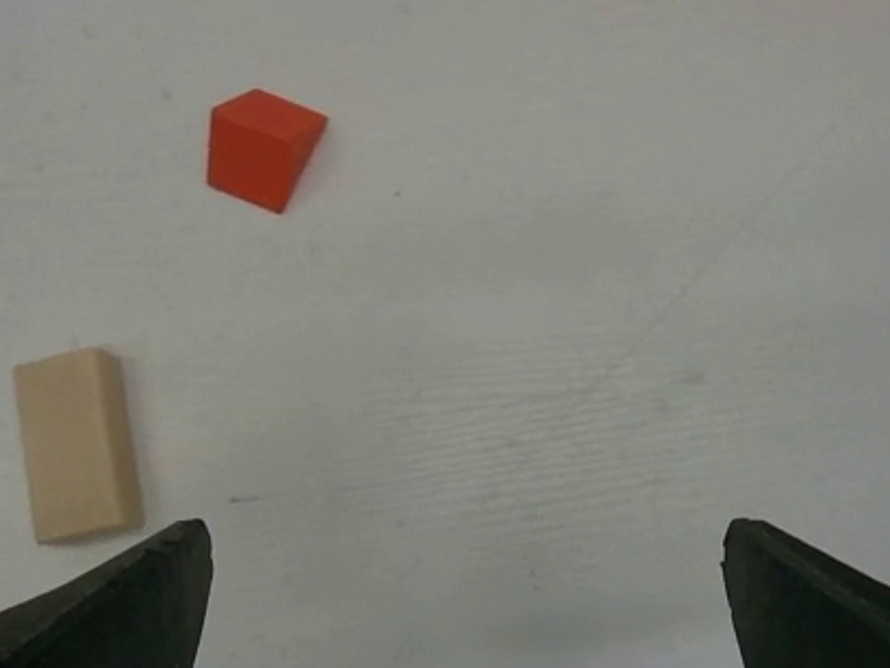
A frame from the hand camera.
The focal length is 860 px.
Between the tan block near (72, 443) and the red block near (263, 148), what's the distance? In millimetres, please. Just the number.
110
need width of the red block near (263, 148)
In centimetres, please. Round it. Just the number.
3
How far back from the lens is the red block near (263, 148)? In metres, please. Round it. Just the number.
0.27
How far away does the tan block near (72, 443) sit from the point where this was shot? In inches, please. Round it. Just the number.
10
